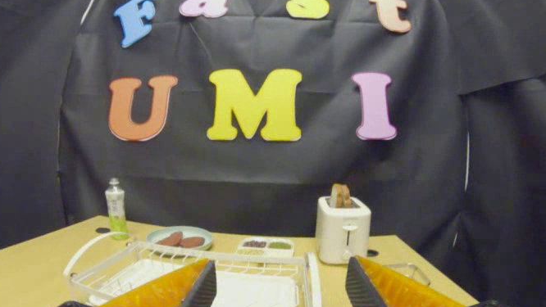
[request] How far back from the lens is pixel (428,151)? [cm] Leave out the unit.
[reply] 91.1
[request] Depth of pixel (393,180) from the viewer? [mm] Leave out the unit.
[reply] 924
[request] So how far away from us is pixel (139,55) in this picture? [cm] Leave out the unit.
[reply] 95.4
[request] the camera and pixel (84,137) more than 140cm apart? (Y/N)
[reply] N
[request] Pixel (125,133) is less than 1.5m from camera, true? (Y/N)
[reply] Y
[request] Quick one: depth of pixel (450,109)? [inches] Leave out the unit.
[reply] 35.4
